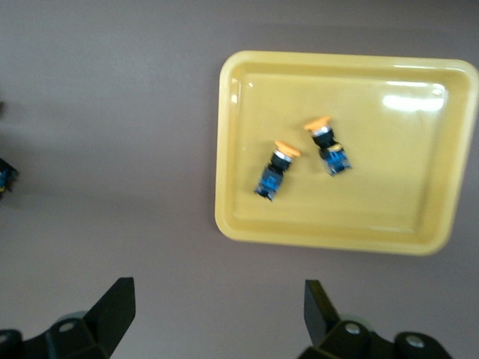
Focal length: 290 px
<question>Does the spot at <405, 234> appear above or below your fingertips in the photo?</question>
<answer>Above</answer>
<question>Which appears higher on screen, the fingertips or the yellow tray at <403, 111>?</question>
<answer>The yellow tray at <403, 111></answer>
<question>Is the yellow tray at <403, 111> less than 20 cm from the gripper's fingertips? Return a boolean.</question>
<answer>False</answer>
